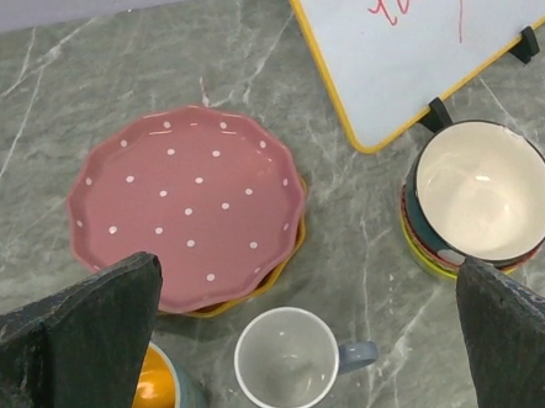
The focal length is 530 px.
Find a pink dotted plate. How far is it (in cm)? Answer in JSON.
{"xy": [185, 192], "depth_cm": 46.8}
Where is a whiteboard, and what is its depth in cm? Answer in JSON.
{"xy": [411, 20], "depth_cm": 48.4}
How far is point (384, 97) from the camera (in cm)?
49.1
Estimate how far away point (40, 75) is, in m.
0.56
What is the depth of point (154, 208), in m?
0.46
